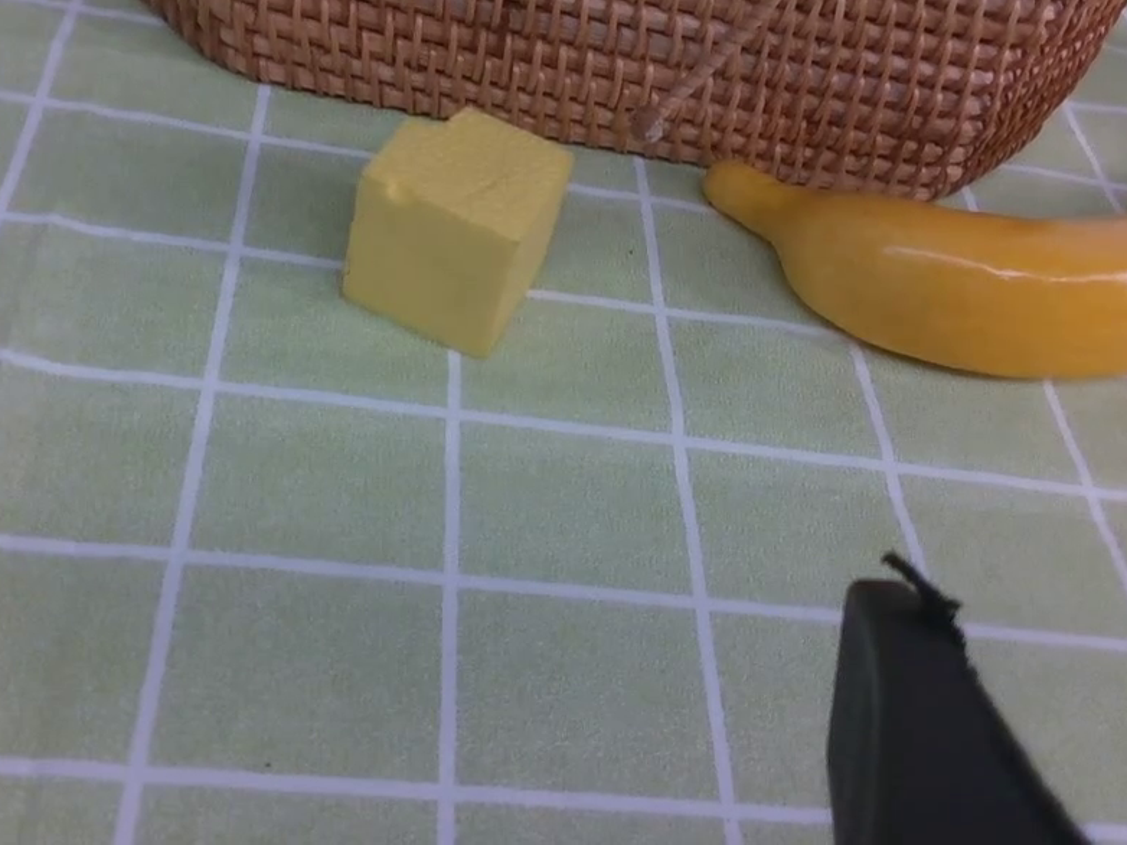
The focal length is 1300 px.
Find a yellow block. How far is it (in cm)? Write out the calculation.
Position in the image: (457, 228)
Endpoints: (407, 328), (494, 119)
Apparent span = sqrt((494 - 407)**2 + (328 - 119)**2) = 226 px
Real span ~ 4.7 cm
Distance from the camera = focal length * real span / apparent span = 1300 * 4.7 / 226 = 27.0 cm
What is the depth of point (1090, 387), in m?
0.324
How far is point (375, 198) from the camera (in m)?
0.251
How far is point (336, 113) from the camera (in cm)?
31.4
